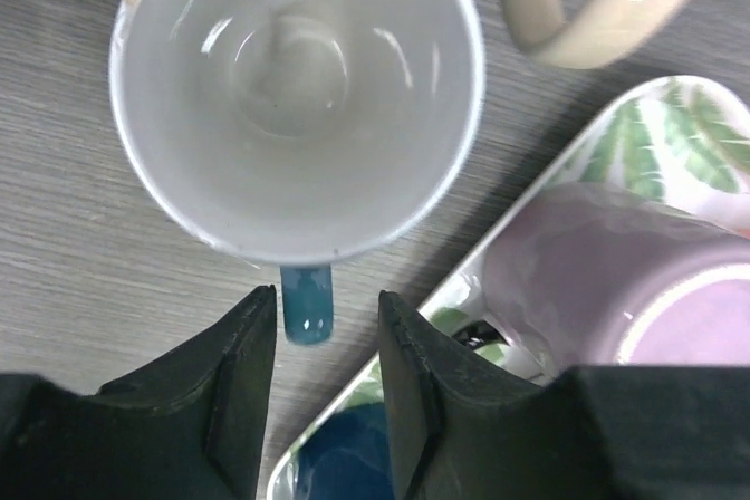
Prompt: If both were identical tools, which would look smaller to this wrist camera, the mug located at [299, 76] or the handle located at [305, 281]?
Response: the mug

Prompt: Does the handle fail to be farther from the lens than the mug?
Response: yes

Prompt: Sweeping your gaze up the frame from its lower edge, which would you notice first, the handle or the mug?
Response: the handle

